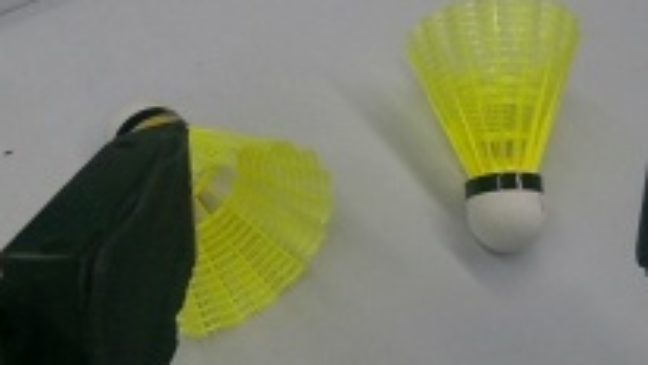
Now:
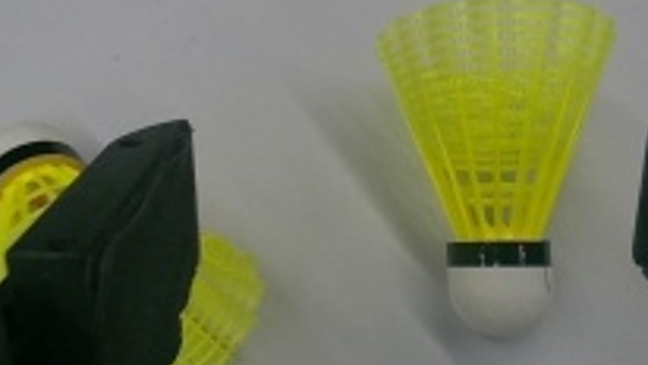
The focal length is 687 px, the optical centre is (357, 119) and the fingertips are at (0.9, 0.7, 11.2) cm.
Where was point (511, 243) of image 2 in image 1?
[512, 173]
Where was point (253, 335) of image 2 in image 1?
[321, 249]
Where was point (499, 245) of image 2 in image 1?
[503, 175]
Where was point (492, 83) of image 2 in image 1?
[494, 58]
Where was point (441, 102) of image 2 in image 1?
[458, 75]
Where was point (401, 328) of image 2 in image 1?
[431, 253]
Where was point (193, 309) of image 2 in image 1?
[271, 232]
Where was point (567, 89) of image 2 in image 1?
[548, 63]
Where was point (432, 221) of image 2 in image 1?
[450, 177]
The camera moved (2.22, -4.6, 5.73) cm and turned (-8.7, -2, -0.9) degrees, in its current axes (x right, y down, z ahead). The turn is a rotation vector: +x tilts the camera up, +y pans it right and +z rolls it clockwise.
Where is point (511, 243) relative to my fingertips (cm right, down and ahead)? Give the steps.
Same point in image 1: (512, 173)
Lens distortion: small
With the camera's turn undone = (512, 173) rotated by (8.7, 2, 0.9) degrees = (537, 71)
Disparity in y = 71 - 243 = -172 px
Pixels from centre = 71 - 119 = -48 px
Depth = (focal length * move down - pixels from centre * move ahead) / disparity = (687 * (-4.6) - (-48) * 5.73) / (-172) = (-3160.2 - (-275.04)) / (-172) = -2885.16 / (-172) = 16.8 cm
Right of the camera = (x - centre x) * depth / focal length = (511 - 357) * 16.8 / 687 = 3.8 cm
Down from the camera = (y - centre y) * depth / focal length = (243 - 119) * 16.8 / 687 = 3.0 cm
From the fingertips = (right, down, depth) - fingertips = (3.8, 3.0, 16.8) - (0.9, 0.7, 11.2) = (2.9, 2.3, 5.6) cm
Between the fingers? no
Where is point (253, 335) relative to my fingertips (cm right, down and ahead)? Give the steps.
Same point in image 1: (321, 249)
Lens distortion: small
With the camera's turn undone = (321, 249) rotated by (8.7, 2, 0.9) degrees = (344, 143)
Disparity in y = 143 - 335 = -192 px
Pixels from centre = 143 - 119 = 24 px
Depth = (focal length * move down - pixels from centre * move ahead) / disparity = (687 * (-4.6) - 24 * 5.73) / (-192) = (-3160.2 - 137.52) / (-192) = -3297.72 / (-192) = 17.2 cm
Right of the camera = (x - centre x) * depth / focal length = (253 - 357) * 17.2 / 687 = -2.6 cm
Down from the camera = (y - centre y) * depth / focal length = (335 - 119) * 17.2 / 687 = 5.4 cm
From the fingertips = (right, down, depth) - fingertips = (-2.6, 5.4, 17.2) - (0.9, 0.7, 11.2) = (-3.5, 4.7, 6.0) cm
Between the fingers? no
